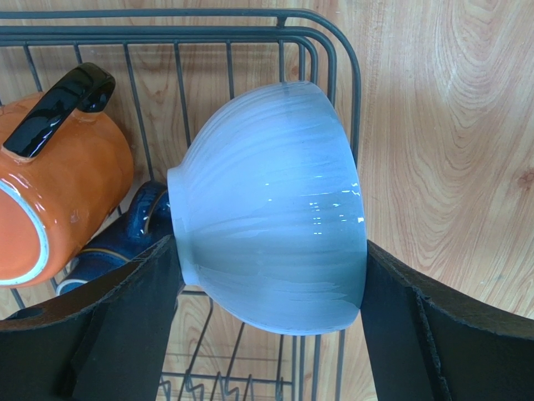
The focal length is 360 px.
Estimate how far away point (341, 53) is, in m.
0.220
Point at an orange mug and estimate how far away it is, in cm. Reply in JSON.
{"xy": [10, 201], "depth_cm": 16.1}
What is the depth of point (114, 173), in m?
0.216
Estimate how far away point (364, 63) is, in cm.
22.2
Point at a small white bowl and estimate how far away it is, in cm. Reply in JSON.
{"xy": [265, 192], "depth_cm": 12.6}
